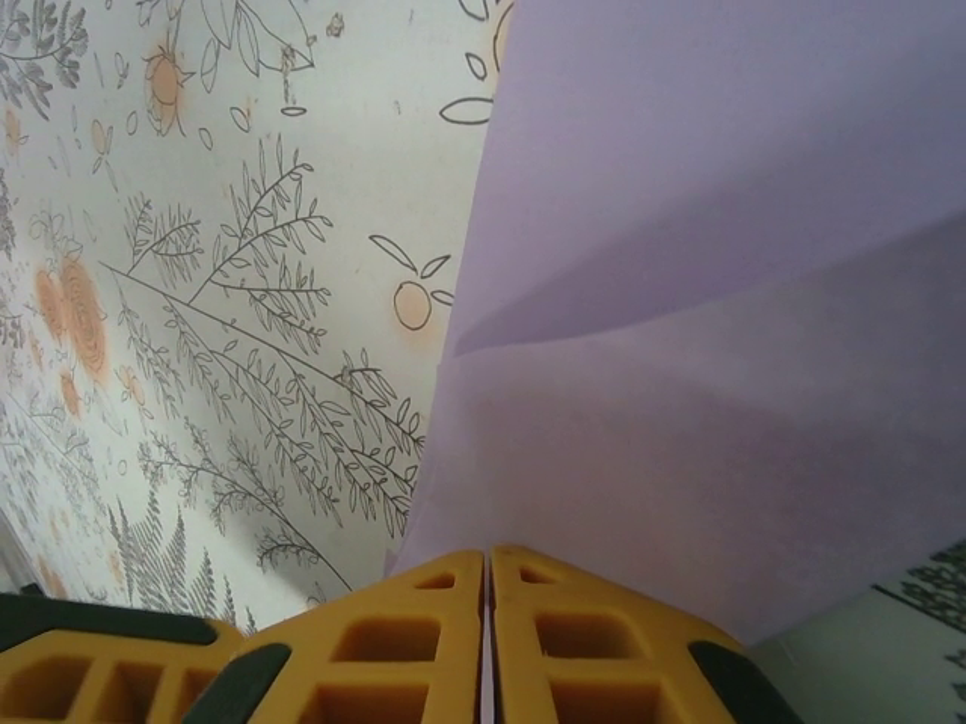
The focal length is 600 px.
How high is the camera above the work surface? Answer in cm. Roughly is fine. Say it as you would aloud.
six centimetres

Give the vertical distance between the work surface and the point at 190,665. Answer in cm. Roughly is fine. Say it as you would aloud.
four centimetres

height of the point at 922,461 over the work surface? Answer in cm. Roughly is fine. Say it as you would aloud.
zero centimetres

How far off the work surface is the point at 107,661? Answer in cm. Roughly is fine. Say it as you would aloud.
four centimetres

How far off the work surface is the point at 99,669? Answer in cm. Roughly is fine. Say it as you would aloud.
five centimetres

